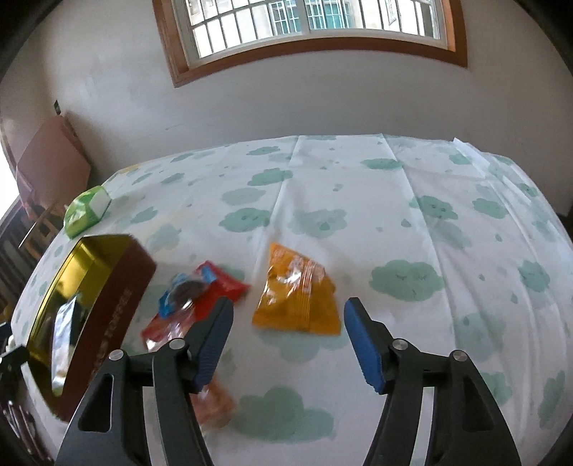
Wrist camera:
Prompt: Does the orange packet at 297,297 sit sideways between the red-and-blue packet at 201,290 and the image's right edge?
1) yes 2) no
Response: 1

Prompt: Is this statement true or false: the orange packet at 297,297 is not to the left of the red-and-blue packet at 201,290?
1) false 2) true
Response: 2

